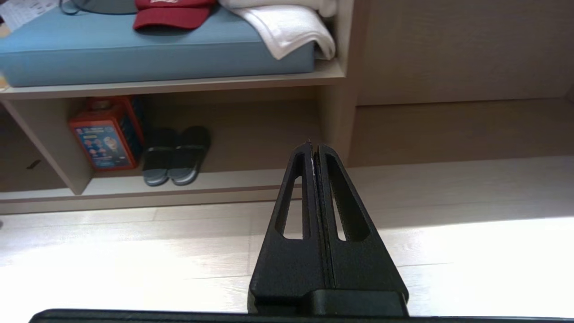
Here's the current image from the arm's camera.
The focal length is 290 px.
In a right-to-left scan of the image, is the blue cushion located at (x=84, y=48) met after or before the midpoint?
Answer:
after
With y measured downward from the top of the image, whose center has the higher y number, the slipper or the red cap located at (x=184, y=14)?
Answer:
the slipper
